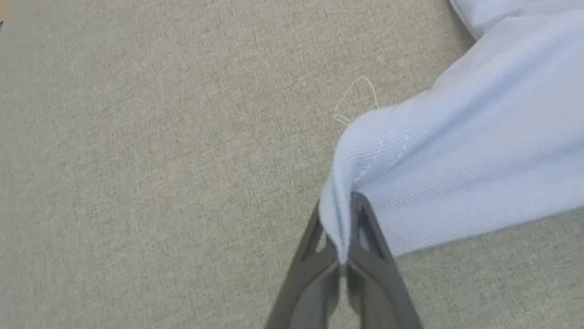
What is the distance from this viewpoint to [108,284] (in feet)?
0.761

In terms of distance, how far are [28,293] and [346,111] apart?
24.4 cm

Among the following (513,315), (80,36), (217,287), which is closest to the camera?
(513,315)

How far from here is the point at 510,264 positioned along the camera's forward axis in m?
0.174

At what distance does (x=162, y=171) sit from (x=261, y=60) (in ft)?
0.318

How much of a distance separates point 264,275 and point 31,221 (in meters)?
0.182

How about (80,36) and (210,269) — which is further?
(80,36)

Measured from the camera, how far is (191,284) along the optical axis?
21.5cm

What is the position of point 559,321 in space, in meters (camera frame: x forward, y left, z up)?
(0.164, -0.135, -0.079)

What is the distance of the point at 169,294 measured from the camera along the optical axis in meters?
0.217

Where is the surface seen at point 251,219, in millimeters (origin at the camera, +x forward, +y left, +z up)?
(215, 23, -32)

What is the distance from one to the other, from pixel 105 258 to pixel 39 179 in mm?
91

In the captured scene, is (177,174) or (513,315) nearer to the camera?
(513,315)

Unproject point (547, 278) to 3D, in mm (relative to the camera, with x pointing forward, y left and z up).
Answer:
(169, -131, -58)

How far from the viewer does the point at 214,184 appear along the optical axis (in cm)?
22.8

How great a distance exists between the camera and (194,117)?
24.7 centimetres

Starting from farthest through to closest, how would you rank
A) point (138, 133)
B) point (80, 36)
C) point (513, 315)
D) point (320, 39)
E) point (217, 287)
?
point (80, 36) > point (138, 133) > point (320, 39) > point (217, 287) > point (513, 315)

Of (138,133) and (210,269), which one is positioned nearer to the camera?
(210,269)

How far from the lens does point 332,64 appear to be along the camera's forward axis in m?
0.229

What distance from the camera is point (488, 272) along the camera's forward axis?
0.176 meters

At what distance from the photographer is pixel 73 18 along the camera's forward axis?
323 millimetres

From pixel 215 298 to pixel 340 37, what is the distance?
0.177 m

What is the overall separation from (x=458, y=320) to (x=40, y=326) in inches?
10.16
